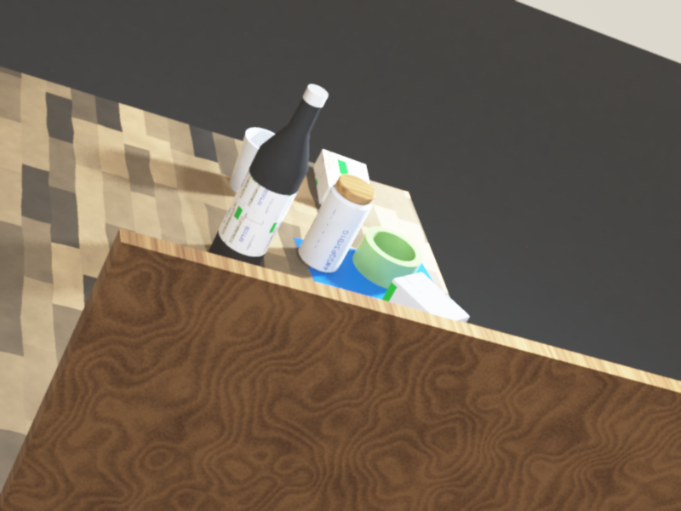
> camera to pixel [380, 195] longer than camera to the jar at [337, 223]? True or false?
True.
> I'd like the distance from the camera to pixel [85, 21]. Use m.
Pixel [85, 21] sits 4.74 m from the camera.
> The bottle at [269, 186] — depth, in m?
The camera sees the bottle at [269, 186] at a depth of 2.00 m.
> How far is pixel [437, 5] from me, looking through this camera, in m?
Looking through the camera, pixel [437, 5] is about 6.47 m away.
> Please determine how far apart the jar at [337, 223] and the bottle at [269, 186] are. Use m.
Measured in 3D, the distance from the jar at [337, 223] to the bottle at [269, 186] is 0.18 m.
